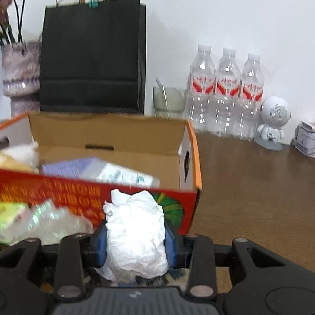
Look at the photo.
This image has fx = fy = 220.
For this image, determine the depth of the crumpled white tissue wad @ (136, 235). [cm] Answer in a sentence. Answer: Along the camera's viewing axis, the crumpled white tissue wad @ (136, 235) is 11 cm out.
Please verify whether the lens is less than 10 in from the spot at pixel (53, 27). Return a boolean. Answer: false
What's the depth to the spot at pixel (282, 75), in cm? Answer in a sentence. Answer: From the viewpoint of this photo, the spot at pixel (282, 75) is 53 cm away.
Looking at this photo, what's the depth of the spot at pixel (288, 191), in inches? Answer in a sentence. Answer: The z-distance from the camera to the spot at pixel (288, 191) is 14 in.
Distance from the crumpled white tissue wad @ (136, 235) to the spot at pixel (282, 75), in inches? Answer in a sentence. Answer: The distance separating the spot at pixel (282, 75) and the crumpled white tissue wad @ (136, 235) is roughly 24 in.
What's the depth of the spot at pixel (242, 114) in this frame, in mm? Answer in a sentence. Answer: From the viewpoint of this photo, the spot at pixel (242, 114) is 545 mm away.
